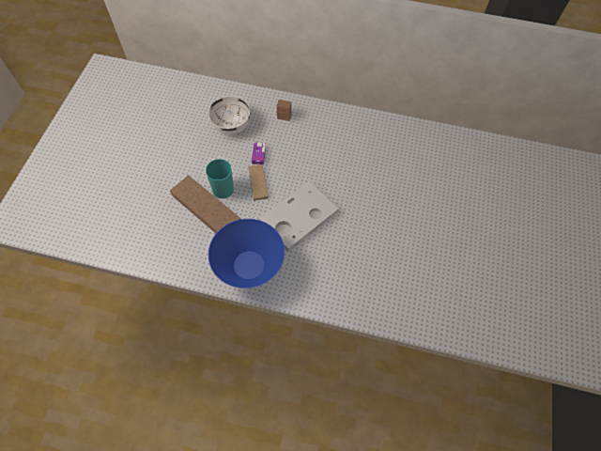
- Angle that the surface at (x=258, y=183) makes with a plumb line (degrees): 90
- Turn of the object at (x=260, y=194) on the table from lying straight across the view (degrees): 79
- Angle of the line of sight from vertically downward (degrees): 28
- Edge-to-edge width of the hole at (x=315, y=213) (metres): 0.029
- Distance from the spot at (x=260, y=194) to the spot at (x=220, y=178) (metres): 0.107
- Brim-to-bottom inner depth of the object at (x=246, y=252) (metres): 0.068
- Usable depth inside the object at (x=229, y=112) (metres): 0.053
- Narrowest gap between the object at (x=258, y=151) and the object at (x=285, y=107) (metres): 0.094
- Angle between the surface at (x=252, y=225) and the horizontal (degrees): 60
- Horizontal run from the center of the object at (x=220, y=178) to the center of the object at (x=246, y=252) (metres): 0.211
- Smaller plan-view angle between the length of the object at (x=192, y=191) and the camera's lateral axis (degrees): 42
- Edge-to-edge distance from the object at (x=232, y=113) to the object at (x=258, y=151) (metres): 0.042
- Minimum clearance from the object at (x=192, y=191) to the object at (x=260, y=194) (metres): 0.062
